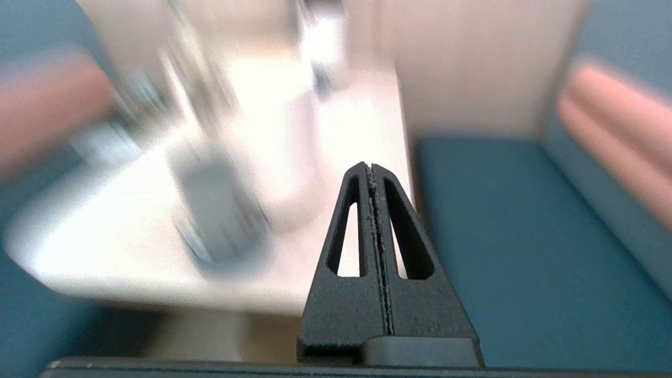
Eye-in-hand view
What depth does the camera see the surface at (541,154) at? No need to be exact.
123 cm

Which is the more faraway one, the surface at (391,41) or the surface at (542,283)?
the surface at (391,41)

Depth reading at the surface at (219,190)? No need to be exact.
43 cm

